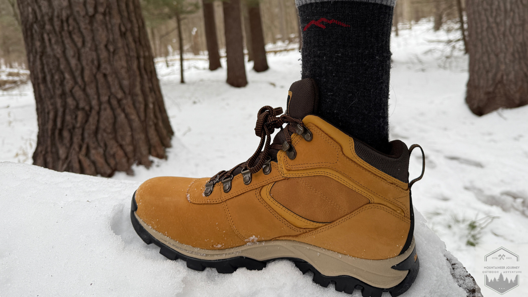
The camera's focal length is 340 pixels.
Where along the depth axis is the beige midsole at (303, 252), counting from the camera in centimeters? No need to be exact.
Answer: 37
Which object, the tan nubuck boot at (293, 205) or the boot heel pull loop at (423, 164), has the longer longest side?
Answer: tan nubuck boot
What's the end-to-end length of the beige midsole at (303, 252) in centimeters? No need to be exact.
Answer: 29
